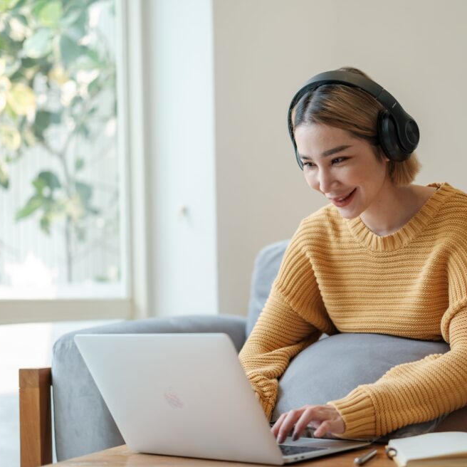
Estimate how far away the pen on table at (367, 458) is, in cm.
96.3
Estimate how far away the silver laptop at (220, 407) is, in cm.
99.3
